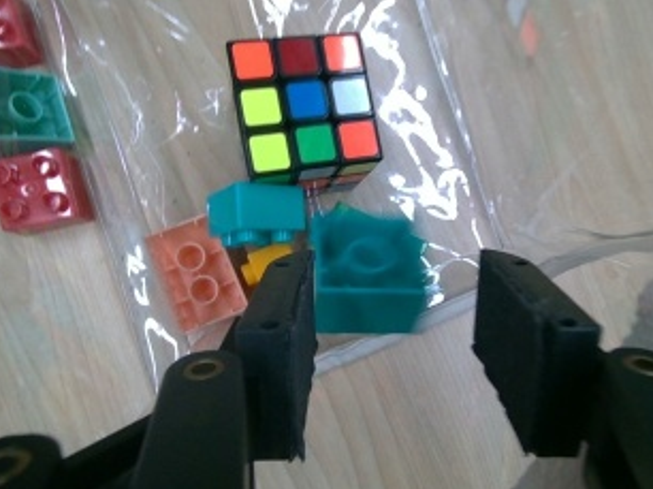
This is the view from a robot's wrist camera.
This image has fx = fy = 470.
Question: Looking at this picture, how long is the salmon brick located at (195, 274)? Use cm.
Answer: 4.7 centimetres.

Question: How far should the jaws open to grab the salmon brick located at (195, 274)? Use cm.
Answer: 3.0 centimetres.

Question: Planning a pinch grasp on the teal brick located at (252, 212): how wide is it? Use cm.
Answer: 2.6 centimetres.

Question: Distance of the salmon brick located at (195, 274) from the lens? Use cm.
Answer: 20.9 centimetres.

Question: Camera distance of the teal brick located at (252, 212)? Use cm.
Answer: 18.9 centimetres.

